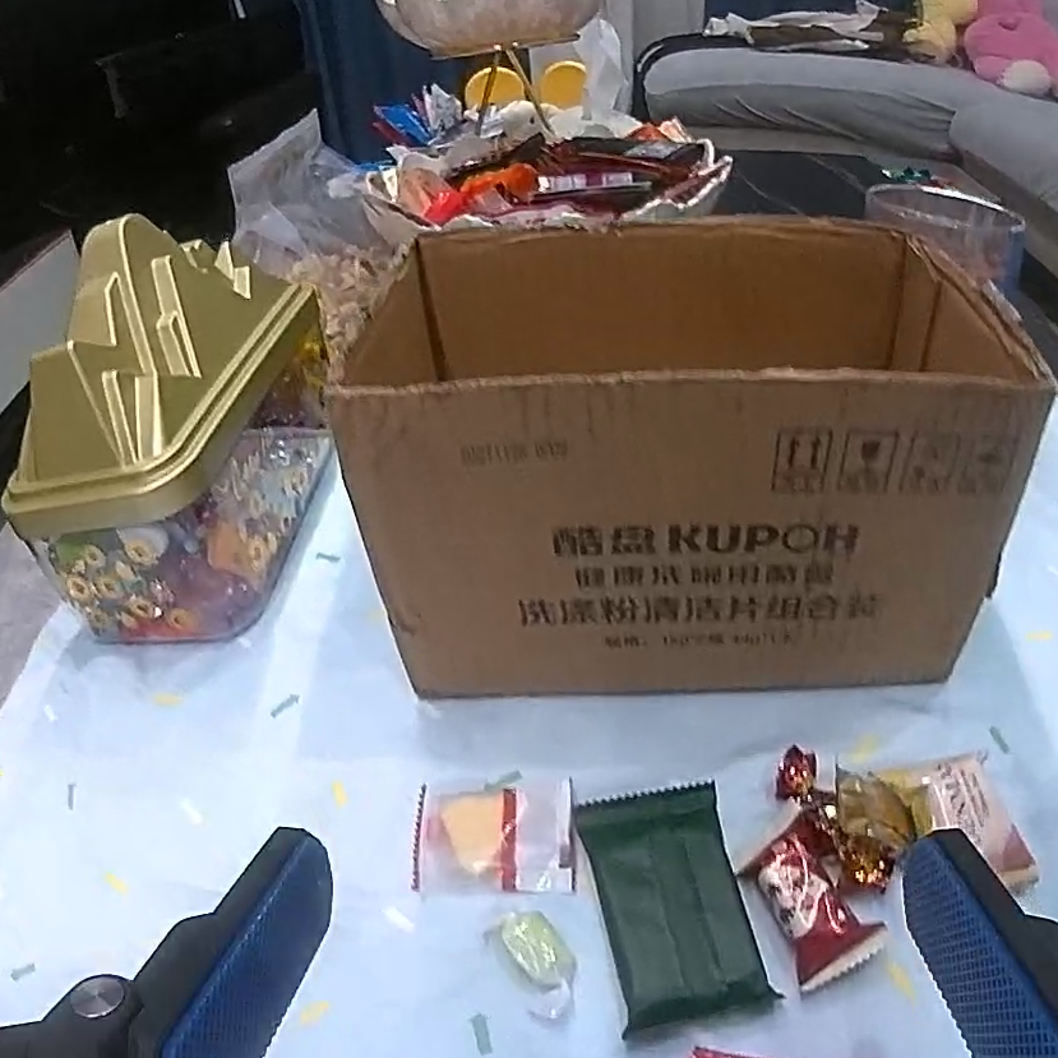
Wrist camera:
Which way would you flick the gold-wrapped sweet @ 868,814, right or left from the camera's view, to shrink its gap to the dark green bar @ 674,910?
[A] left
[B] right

A

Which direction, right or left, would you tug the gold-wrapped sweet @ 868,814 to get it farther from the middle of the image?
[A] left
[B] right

B

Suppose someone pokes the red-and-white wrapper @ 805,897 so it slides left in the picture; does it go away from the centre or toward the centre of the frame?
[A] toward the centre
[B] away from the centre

A

